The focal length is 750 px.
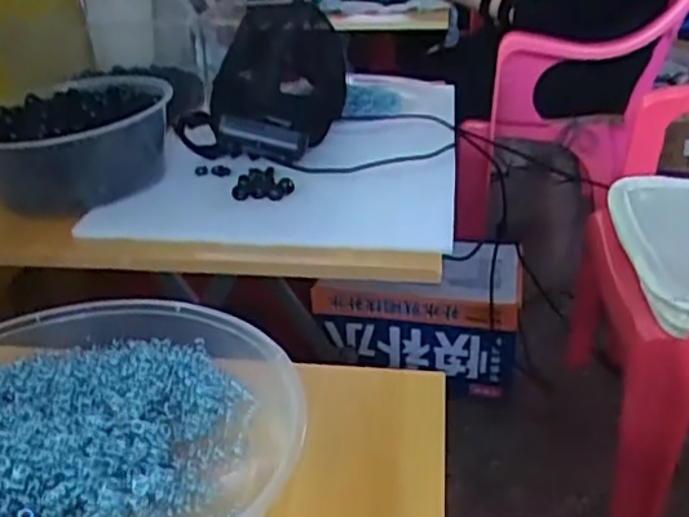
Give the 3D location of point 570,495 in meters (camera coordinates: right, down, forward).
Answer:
(0.317, 0.333, 1.072)

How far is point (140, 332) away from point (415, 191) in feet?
1.655

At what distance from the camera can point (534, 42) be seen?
4.653 feet

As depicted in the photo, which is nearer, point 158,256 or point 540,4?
point 158,256

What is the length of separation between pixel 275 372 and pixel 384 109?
0.641 m

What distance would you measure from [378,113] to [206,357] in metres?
0.591

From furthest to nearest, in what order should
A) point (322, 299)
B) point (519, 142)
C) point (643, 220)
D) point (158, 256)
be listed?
point (519, 142)
point (322, 299)
point (643, 220)
point (158, 256)

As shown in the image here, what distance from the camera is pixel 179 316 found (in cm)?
46.9

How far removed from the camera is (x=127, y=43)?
1191mm

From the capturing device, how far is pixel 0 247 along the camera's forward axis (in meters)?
0.769

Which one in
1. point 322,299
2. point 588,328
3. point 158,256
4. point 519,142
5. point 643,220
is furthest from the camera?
point 519,142

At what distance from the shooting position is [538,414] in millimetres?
1218

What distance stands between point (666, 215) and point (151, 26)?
803 mm

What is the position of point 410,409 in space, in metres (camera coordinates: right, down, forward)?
(0.042, 0.097, 0.486)

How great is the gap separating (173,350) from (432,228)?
598 mm

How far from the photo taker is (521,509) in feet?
3.481

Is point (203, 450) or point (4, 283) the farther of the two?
point (4, 283)

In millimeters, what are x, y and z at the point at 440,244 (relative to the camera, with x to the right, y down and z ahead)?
(132, -19, 1049)

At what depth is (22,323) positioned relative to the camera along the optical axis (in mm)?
463

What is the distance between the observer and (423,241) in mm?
1028

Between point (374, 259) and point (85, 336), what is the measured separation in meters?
0.291

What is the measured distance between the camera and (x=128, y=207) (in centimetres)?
80.4

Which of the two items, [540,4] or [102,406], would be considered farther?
[540,4]
